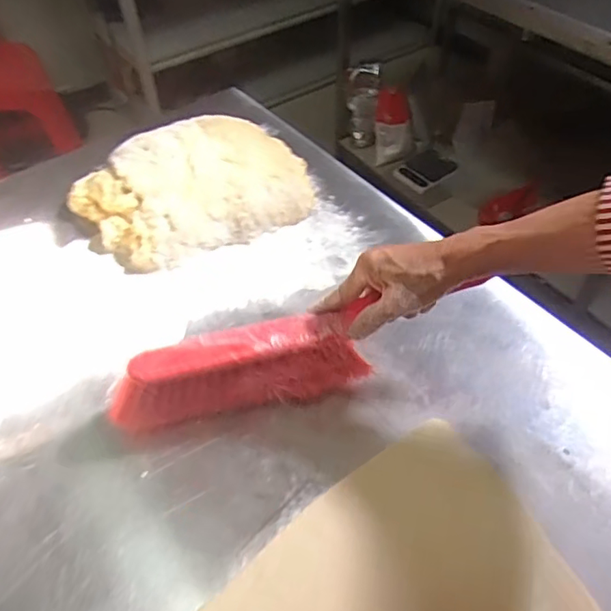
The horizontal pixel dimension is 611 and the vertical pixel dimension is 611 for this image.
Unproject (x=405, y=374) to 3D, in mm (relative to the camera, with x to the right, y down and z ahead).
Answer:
(108, 75, 591)

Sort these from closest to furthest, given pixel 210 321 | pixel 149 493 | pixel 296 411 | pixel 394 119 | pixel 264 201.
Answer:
1. pixel 149 493
2. pixel 296 411
3. pixel 210 321
4. pixel 264 201
5. pixel 394 119

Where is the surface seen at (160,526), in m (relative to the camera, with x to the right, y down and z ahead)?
(-0.131, 0.199, 0.493)

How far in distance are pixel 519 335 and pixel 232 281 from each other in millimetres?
348

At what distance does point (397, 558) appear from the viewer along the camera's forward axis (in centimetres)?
46.9

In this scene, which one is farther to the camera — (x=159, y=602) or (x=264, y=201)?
(x=264, y=201)

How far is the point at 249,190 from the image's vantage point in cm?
72.4

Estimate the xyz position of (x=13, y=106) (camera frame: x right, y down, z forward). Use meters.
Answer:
(-0.990, -0.675, 1.857)

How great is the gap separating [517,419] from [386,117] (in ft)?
4.830

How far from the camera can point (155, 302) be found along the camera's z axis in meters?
0.679

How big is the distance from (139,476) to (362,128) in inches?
64.97

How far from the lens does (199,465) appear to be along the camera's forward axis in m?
0.527

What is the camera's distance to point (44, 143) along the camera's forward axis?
6.443 ft

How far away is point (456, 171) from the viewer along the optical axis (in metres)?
1.846

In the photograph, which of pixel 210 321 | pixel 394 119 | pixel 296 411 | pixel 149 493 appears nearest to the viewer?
pixel 149 493

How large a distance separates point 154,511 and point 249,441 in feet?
0.350

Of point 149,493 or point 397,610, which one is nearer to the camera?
point 397,610

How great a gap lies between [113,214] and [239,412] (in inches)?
13.25

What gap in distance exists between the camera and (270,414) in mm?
560

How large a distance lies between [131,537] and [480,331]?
425mm

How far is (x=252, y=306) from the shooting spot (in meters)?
0.661

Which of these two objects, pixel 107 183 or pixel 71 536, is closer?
pixel 71 536

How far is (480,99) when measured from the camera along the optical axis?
1.926 metres
